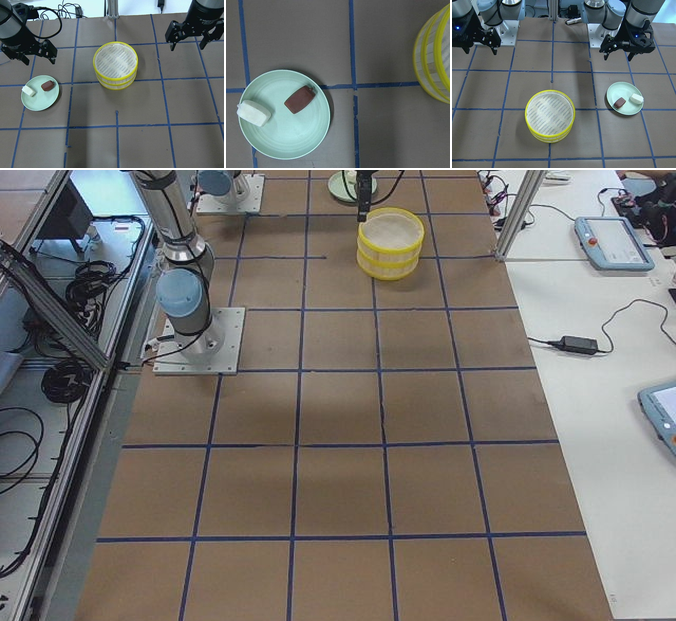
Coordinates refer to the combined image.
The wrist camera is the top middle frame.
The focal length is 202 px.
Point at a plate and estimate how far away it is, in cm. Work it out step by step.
Position in the image: (309, 135)
Edge pixels: (242, 93), (325, 135)
Apparent size = √((325 - 242)² + (135 - 93)²) = 93 px
Actual size ≈ 19.9 cm
Depth = focal length · actual size / apparent size = 202 · 19.9 / 93 = 43.2 cm
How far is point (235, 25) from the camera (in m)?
0.445
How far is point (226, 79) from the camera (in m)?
0.458
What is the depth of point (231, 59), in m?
0.453
